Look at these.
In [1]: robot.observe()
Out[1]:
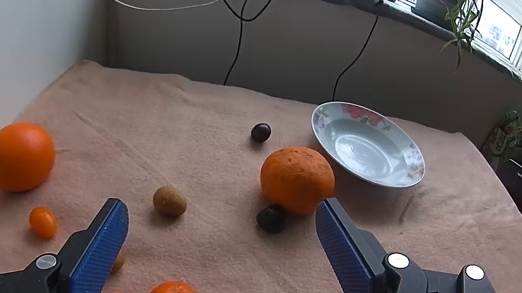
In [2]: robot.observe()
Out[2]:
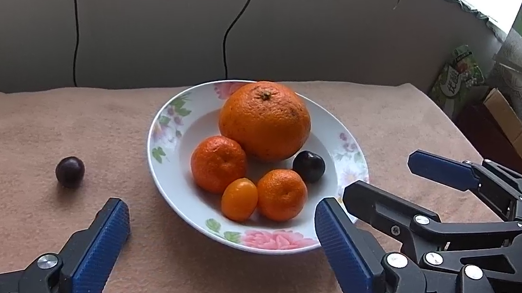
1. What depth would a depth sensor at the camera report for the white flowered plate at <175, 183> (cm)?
19.4 cm
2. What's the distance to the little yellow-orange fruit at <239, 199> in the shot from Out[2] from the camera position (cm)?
18.5 cm
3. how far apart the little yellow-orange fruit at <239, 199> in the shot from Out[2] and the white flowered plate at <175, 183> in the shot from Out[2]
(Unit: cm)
4.5 cm
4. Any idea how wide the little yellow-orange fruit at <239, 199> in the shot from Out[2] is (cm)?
2.5 cm
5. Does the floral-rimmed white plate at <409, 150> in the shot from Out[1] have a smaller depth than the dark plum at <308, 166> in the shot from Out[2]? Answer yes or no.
no
